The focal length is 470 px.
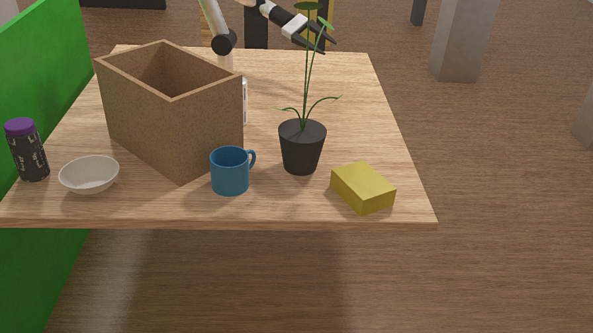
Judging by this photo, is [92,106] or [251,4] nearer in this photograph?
[92,106]

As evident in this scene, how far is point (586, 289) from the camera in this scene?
1.702 meters

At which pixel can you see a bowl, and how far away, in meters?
(89, 174), 1.093 meters

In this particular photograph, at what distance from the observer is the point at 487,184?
7.212 ft

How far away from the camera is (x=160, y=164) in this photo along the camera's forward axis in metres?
1.102

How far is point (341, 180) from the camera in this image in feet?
3.483

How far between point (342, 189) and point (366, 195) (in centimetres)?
7.0

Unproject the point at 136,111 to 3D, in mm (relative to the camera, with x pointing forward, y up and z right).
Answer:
(1076, 125, -367)

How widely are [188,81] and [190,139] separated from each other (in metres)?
0.243

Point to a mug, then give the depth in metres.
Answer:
(231, 176), 1.032 metres

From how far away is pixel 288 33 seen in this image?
1.437m

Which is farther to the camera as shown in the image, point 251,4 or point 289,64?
point 289,64

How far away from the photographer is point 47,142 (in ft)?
3.958

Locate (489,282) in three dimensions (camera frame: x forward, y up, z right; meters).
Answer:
(1.707, -0.422, 0.701)

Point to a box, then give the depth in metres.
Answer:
(362, 187), 1.037 metres

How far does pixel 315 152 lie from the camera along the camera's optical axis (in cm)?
110.1

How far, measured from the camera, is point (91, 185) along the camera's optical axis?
1.067 metres

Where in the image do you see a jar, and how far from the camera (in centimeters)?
[26,149], 101.8 centimeters

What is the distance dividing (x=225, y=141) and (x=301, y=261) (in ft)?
2.491

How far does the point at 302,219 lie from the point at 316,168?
0.611 feet

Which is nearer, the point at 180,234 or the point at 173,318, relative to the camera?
the point at 173,318
